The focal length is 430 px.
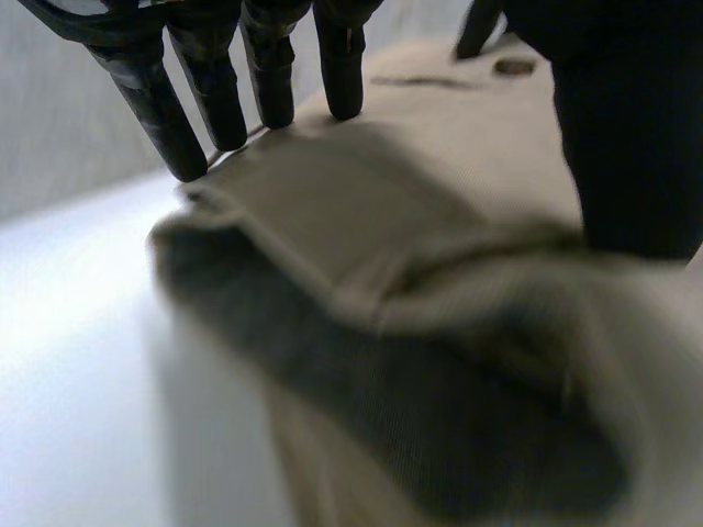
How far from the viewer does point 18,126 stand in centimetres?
44.5

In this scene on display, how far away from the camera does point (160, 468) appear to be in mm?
308

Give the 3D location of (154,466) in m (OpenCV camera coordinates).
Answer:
(-0.144, 0.145, 0.311)

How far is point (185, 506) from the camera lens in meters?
0.282

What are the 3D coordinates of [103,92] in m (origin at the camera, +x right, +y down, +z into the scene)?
(-0.276, -0.194, 0.474)

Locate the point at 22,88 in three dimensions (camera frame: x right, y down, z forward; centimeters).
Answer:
(-34.0, -18.5, 44.1)

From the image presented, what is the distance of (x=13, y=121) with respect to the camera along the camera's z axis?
0.442 m

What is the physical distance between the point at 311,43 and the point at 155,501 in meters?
0.546

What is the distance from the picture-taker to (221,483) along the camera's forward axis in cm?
28.9

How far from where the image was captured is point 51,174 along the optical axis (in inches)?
18.35

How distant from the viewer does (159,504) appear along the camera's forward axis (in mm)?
286

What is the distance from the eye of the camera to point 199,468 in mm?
302

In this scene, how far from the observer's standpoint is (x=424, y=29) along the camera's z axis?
0.649 m
